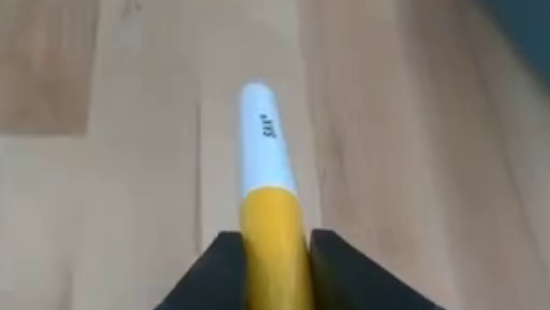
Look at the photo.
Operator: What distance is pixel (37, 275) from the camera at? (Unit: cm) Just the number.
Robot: 19.3
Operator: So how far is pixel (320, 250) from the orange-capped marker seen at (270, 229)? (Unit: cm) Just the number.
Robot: 0.9
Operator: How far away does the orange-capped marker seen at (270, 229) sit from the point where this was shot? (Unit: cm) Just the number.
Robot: 10.2
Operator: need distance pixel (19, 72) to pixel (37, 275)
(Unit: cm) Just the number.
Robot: 8.6
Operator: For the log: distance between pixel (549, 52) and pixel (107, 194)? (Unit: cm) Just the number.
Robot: 18.3
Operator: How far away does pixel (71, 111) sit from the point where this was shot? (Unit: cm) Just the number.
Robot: 22.5
